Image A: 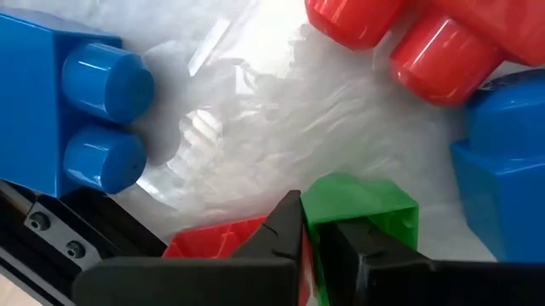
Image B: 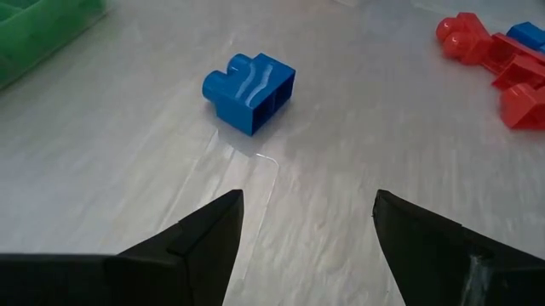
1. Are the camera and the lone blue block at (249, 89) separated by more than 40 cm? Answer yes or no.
no
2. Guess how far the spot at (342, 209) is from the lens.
19.5 cm
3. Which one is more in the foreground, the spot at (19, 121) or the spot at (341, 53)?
the spot at (19, 121)
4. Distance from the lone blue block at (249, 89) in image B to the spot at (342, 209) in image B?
11.3 cm
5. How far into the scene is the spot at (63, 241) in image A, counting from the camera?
13.0 cm
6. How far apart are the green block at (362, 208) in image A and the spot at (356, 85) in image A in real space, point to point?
5.5 cm
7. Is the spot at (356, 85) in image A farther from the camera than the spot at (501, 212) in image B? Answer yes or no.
no
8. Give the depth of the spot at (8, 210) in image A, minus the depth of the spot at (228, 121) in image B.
-8.3 cm
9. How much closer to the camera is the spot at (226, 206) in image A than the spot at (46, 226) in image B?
2.8 cm
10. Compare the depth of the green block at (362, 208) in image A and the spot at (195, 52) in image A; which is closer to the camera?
the green block at (362, 208) in image A
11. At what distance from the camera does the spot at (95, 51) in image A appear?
10.1 cm
